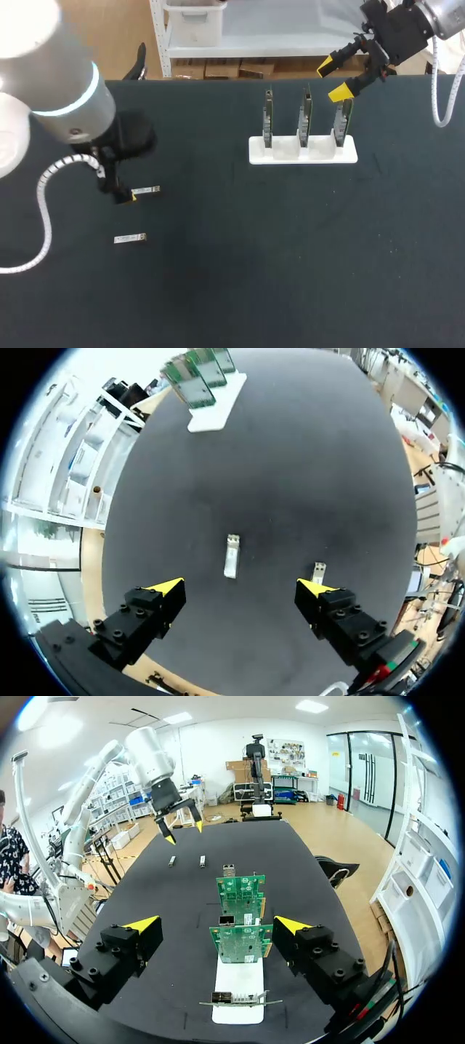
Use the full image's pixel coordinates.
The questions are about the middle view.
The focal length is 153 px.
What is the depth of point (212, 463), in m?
0.232
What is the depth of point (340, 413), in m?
0.186
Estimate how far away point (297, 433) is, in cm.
20.3
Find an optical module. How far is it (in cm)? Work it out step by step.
Position in the image: (232, 556)
Endpoints: (229, 578), (234, 534)
Span in the image = √((234 − 229)² + (578 − 534)²) = 44 px
True span ≈ 5.7 cm
Distance = focal length × true span ÷ span in the image = 153 × 5.7 ÷ 44 = 19.8 cm
